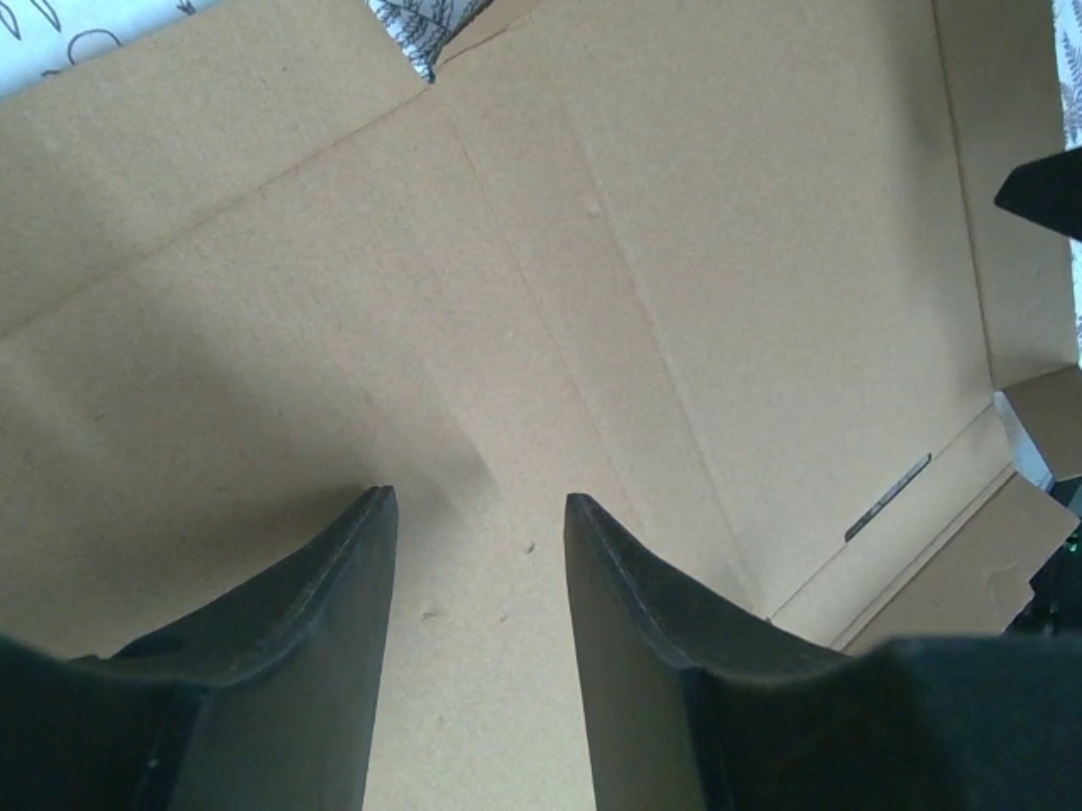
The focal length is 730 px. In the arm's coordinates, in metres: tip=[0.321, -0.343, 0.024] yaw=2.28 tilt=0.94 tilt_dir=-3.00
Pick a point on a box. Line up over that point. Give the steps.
Box: at (252, 279)
Spot straight below the gripper: (439, 490)
Error right in the image: about -0.040 m
Error up in the image: about 0.044 m
Image right, in the arm's axes = (cos(yaw), sin(yaw)) = (cos(2.28), sin(2.28)) = (-0.651, 0.759)
Image up, in the arm's axes = (-sin(yaw), cos(yaw)) = (-0.759, -0.651)
Move = error right * image right + error up * image up = -0.040 * (-0.651, 0.759) + 0.044 * (-0.759, -0.651) = (-0.007, -0.059) m
New position = tip + move = (0.321, -0.343) + (-0.007, -0.059) = (0.314, -0.402) m
Length of the move = sqrt((-0.007)^2 + (-0.059)^2) = 0.059 m
Lined up before the move (within 0.02 m)? 0.059 >= 0.02, so no
